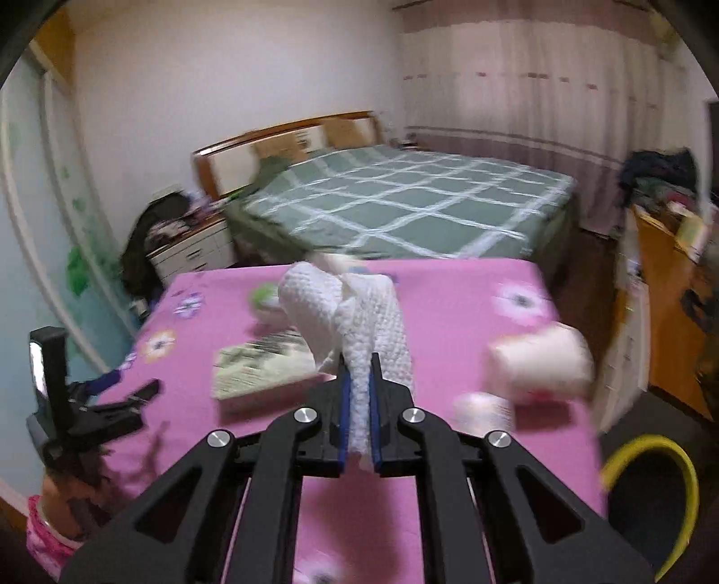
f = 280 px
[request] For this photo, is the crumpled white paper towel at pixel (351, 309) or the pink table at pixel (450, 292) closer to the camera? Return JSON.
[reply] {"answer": "crumpled white paper towel"}
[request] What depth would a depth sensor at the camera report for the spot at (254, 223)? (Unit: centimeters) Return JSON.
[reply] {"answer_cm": 141.5}
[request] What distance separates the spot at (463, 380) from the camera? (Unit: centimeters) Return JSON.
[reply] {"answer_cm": 24.7}
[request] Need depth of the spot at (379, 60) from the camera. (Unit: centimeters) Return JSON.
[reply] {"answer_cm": 229.0}
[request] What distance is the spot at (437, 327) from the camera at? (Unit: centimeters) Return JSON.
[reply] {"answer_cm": 30.5}
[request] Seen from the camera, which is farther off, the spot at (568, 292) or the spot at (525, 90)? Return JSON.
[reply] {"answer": "spot at (525, 90)"}
